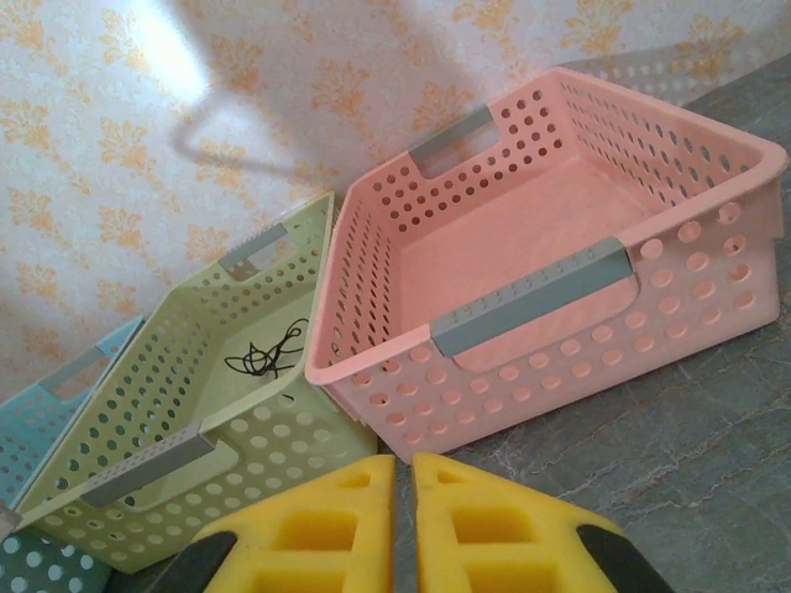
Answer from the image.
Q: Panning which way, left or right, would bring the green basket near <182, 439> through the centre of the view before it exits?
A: left
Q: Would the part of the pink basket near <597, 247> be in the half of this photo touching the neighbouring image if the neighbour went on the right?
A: yes
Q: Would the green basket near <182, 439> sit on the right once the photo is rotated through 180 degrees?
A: yes
